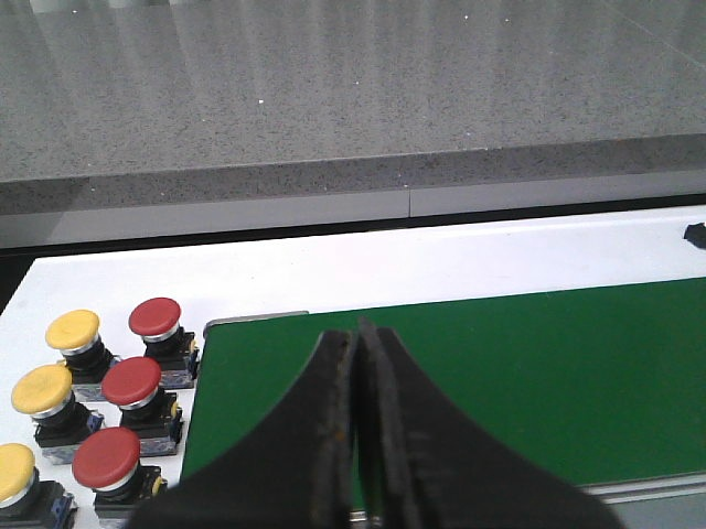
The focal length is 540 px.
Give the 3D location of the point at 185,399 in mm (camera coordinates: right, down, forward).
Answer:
(-137, 130, 442)

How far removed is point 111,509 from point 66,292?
0.277 metres

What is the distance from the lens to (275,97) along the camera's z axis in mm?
669

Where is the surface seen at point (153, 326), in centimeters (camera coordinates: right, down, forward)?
(-14.9, 6.4, 40.4)

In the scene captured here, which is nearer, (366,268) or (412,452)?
(412,452)

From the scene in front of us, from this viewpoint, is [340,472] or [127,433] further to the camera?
[127,433]

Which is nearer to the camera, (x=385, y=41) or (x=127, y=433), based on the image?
(x=127, y=433)

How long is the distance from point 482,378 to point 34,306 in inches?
17.15

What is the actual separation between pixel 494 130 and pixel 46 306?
0.485 meters

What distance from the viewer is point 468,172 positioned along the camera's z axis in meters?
0.563

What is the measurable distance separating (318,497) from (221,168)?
51.5 centimetres

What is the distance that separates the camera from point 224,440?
0.334 meters

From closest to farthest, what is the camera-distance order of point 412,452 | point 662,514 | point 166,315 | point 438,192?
point 412,452, point 662,514, point 166,315, point 438,192

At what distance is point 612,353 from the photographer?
367mm

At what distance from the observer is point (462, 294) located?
51.8 cm

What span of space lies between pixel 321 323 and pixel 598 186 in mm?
364

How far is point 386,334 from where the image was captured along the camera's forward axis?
4.48 inches

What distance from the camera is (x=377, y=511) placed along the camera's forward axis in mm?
83

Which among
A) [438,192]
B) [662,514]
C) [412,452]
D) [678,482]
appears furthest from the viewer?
[438,192]

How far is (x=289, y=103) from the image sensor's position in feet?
2.149

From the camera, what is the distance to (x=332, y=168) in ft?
1.803

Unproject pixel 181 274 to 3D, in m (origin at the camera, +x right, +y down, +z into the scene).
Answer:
(-0.179, 0.036, 0.562)

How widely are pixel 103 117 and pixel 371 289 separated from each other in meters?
0.388
